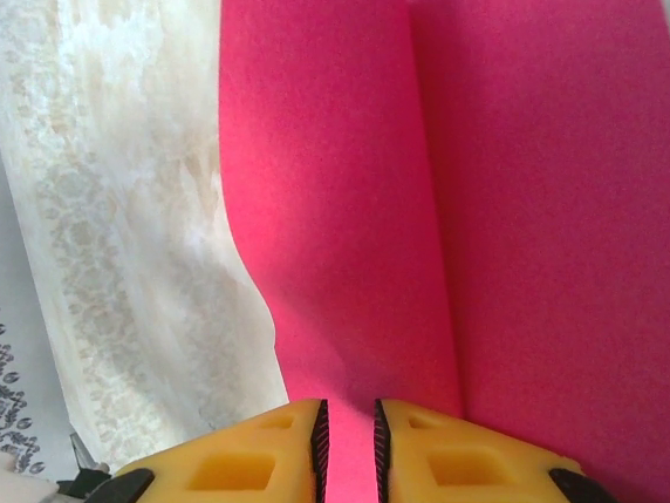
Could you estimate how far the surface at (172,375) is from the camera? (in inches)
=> Estimated at 8.0 inches.
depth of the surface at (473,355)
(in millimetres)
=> It's about 81 millimetres away.
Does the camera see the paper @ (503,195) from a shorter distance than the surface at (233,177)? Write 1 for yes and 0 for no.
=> 1
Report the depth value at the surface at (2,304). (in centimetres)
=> About 52.6 centimetres from the camera.
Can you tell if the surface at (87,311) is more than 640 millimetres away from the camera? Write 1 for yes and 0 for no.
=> 0
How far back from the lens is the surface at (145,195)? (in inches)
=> It's roughly 7.0 inches from the lens.
